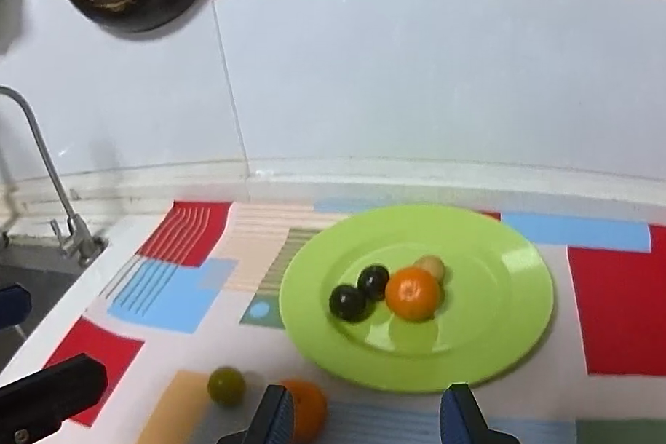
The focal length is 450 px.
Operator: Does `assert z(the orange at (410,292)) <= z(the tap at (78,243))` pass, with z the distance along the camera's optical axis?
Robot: Yes
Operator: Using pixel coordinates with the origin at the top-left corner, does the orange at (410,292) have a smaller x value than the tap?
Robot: No
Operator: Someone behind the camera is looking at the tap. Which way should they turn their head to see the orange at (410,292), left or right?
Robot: Right
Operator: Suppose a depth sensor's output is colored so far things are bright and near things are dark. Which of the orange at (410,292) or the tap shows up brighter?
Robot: The tap
